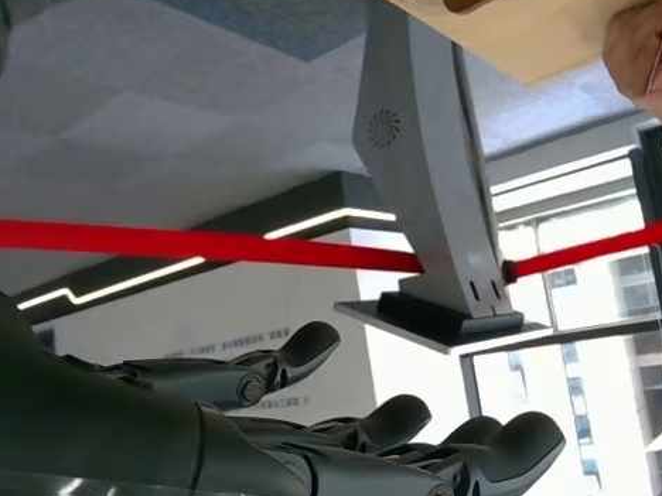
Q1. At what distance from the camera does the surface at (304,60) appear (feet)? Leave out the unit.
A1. 7.2

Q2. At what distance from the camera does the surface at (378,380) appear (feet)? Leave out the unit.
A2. 10.7

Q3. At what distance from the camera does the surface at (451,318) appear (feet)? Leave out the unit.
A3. 4.2

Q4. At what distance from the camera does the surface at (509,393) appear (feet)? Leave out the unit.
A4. 13.1

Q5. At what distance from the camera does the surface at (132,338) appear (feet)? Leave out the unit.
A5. 15.1

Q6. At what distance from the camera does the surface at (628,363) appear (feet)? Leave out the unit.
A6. 11.5

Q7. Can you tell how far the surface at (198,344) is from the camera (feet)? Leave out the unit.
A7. 13.5

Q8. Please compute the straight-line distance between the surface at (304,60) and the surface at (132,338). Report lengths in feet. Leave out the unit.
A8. 10.1

